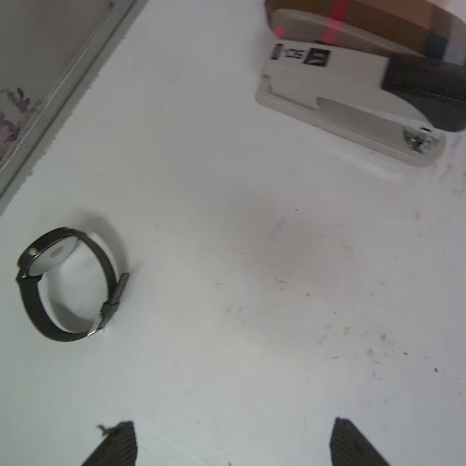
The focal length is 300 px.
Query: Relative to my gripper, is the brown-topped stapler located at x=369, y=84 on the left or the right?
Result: I'd say right.
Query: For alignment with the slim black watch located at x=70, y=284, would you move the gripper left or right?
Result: For the slim black watch located at x=70, y=284, it's left.
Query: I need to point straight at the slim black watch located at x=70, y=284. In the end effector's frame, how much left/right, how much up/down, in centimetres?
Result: In the gripper's own frame, pointing the fingers straight at the slim black watch located at x=70, y=284 calls for a shift of 12.2 cm to the left and 2.5 cm down.
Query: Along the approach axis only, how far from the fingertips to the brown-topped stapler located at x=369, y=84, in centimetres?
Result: Looks like 16.5 cm.
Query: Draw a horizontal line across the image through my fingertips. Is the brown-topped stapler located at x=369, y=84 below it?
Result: No.
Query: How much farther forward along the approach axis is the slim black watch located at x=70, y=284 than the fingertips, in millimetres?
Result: Looks like 132 mm.
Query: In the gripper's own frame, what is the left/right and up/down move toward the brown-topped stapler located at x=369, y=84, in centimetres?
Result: The alignment correction needed for the brown-topped stapler located at x=369, y=84 in the gripper frame is 8.8 cm to the right and 9.8 cm up.
